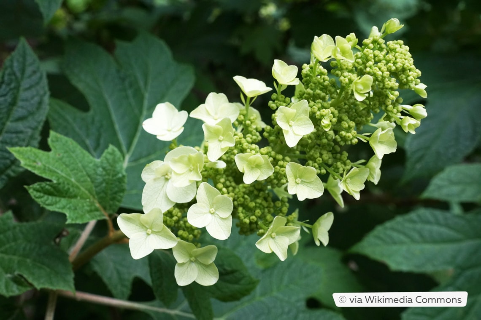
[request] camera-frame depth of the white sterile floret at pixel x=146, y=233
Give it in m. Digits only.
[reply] 0.356
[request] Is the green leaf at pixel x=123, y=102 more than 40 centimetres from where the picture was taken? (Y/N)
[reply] Y.
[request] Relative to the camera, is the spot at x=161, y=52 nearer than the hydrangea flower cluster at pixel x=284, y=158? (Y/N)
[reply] N.
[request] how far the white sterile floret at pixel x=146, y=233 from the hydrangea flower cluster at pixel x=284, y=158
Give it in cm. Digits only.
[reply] 8.4
